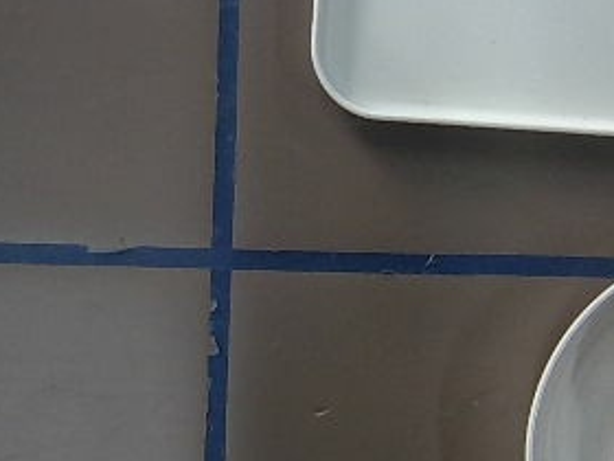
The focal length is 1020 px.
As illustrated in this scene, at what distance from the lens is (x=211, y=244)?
1.588ft

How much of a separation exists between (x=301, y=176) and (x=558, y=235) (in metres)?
0.13

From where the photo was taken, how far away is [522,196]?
49.7 cm

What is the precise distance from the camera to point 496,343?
496 millimetres

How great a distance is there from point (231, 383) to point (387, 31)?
183 mm

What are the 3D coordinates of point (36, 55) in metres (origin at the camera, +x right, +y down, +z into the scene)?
(-0.128, -0.082, 0.476)

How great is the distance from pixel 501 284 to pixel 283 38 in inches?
6.17

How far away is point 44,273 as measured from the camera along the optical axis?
477 mm

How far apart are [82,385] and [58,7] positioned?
7.05 inches

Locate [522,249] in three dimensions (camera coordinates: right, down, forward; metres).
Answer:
(0.103, 0.009, 0.497)

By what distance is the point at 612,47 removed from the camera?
19.65 inches

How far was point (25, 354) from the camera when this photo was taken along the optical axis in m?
0.48

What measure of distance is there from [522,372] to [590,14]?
0.17 metres

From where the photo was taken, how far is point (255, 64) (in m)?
0.49

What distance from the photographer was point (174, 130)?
0.48 meters

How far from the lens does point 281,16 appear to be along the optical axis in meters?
0.49

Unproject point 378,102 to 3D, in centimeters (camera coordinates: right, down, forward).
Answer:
(3.3, -6.1, 48.9)

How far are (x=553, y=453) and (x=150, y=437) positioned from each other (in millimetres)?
192
